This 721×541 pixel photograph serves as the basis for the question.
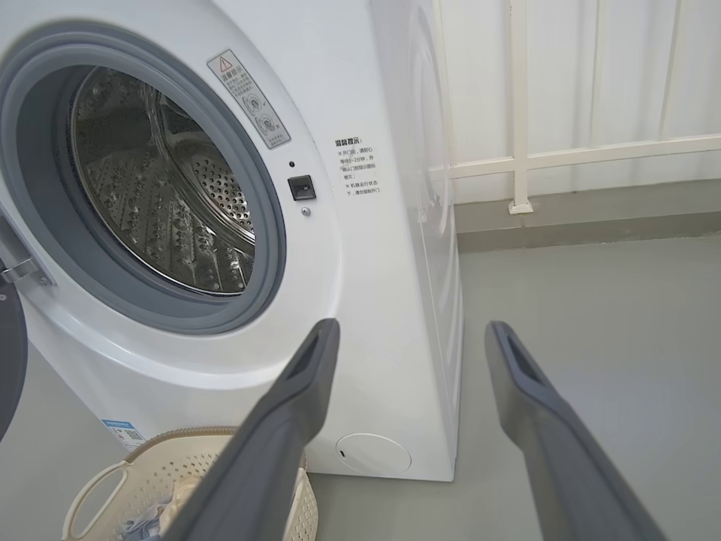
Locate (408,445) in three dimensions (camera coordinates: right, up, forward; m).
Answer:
(0.061, -0.224, 0.480)

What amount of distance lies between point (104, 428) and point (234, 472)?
933 mm

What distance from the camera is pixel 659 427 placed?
1.686 ft

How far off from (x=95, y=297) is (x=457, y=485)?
538 millimetres

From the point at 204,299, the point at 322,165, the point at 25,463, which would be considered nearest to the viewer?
the point at 322,165

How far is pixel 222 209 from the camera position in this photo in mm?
676

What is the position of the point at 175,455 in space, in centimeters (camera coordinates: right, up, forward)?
(-27.4, -27.5, 58.3)

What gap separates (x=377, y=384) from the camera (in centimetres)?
43.2

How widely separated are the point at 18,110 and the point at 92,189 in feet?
0.45

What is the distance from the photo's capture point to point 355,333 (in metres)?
0.40

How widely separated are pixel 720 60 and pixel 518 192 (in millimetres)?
576

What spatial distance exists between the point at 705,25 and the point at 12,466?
179.3 centimetres

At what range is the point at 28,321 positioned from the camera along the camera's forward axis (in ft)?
1.77

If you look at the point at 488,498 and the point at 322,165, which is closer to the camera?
the point at 322,165

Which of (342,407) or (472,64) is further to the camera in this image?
(472,64)

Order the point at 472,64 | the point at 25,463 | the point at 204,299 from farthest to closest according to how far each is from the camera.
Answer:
1. the point at 472,64
2. the point at 25,463
3. the point at 204,299

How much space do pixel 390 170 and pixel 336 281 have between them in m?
0.13

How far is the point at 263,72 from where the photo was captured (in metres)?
0.30

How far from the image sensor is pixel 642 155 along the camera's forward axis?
0.95m

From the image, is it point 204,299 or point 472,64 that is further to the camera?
point 472,64

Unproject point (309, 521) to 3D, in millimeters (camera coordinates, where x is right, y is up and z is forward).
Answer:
(-64, -318, 482)

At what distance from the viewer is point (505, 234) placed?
1.04 meters

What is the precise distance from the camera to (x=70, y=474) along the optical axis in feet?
2.38
